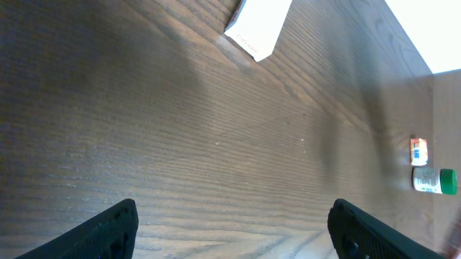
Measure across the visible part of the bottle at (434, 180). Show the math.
Actual size ≈ 6.1 cm
Edge pixels: (433, 192), (435, 169)
Size in pixels = √((435 − 433)² + (192 − 169)²) = 23 px
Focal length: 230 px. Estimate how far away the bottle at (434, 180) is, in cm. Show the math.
Depth = focal length × actual size / size in pixels = 230 × 6.1 / 23 = 61.0 cm
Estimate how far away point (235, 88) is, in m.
0.254
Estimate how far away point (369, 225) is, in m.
0.071
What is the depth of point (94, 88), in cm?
17.0
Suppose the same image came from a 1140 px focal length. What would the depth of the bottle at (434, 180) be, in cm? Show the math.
Depth = focal length × actual size / size in pixels = 1140 × 6.1 / 23 = 302.3 cm
